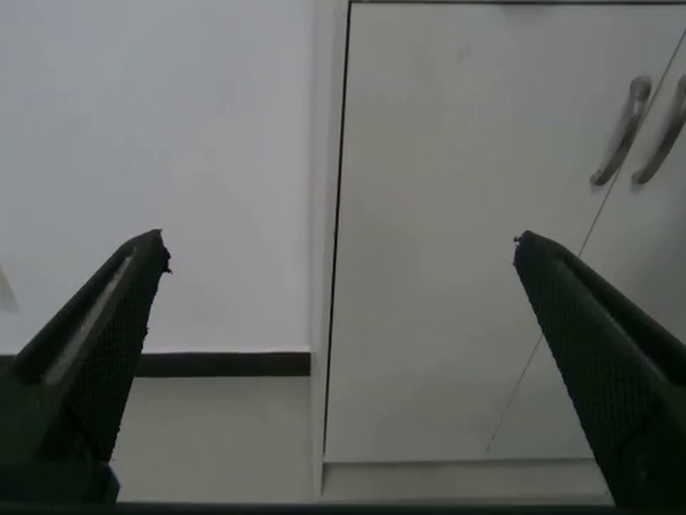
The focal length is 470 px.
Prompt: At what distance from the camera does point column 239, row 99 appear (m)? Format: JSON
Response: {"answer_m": 0.617}

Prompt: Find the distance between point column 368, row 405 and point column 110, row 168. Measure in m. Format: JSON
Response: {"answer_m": 0.493}

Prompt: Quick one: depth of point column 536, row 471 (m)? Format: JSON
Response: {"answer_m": 0.858}

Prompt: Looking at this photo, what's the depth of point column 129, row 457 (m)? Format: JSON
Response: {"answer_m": 0.788}

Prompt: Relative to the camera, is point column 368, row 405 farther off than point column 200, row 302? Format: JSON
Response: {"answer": false}

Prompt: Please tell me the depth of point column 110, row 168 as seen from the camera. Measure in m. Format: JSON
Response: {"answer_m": 0.648}

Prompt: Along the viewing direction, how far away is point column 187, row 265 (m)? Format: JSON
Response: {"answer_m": 0.760}

